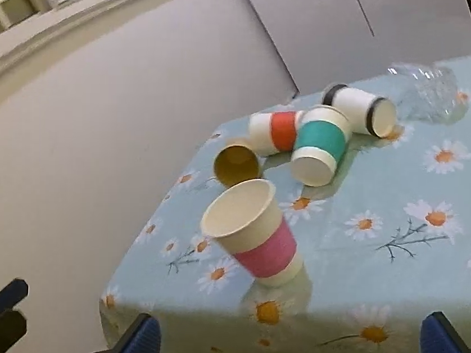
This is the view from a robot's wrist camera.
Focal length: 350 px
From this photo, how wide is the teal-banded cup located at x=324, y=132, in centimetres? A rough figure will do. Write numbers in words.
Six centimetres.
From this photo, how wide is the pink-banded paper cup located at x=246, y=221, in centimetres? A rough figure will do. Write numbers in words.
Six centimetres.
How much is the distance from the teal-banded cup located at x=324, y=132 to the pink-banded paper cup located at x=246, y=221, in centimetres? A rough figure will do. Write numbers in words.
Eighteen centimetres.
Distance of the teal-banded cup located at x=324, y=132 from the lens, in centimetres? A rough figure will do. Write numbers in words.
Forty-two centimetres.
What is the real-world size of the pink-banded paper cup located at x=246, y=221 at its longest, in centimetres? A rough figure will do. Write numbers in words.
Eleven centimetres.
